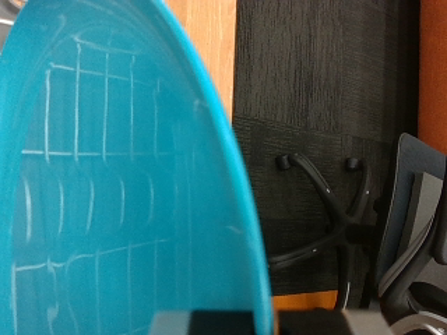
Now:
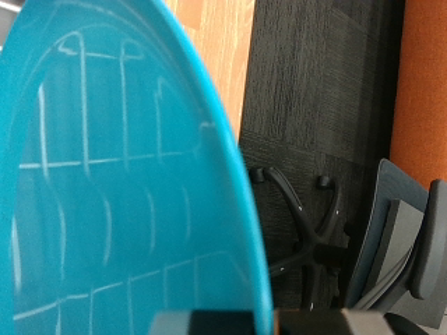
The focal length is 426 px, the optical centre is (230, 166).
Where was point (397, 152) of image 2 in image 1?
[424, 127]
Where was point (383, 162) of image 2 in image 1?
[403, 137]
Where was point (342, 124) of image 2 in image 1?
[367, 105]
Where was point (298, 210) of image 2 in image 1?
[326, 193]
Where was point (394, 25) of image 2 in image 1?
[413, 1]
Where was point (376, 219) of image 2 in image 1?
[400, 193]
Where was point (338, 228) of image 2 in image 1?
[370, 207]
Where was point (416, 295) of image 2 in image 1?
[442, 261]
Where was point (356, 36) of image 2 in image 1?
[374, 16]
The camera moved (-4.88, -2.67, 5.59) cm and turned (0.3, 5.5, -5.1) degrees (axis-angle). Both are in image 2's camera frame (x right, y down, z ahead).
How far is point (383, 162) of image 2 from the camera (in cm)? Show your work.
In image 1: (403, 137)
Lens distortion: small
With the camera's turn undone = (403, 137) rotated by (-0.3, -5.5, 5.1) degrees = (359, 153)
Disparity in x = 359 - 383 = -24 px
Pixels from centre = 359 - 230 = 129 px
Depth = (focal length * move right - pixels from centre * move ahead) / disparity = (426 * (-4.88) - 129 * 5.59) / (-24) = (-2078.88 - 721.11) / (-24) = -2799.99 / (-24) = 116.7 cm
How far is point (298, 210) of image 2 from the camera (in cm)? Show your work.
In image 1: (326, 193)
Lens distortion: small
With the camera's turn undone = (326, 193) rotated by (-0.3, -5.5, 5.1) degrees = (281, 201)
Disparity in x = 281 - 298 = -17 px
Pixels from centre = 281 - 230 = 51 px
Depth = (focal length * move right - pixels from centre * move ahead) / disparity = (426 * (-4.88) - 51 * 5.59) / (-17) = (-2078.88 - 285.09) / (-17) = -2363.97 / (-17) = 139.1 cm
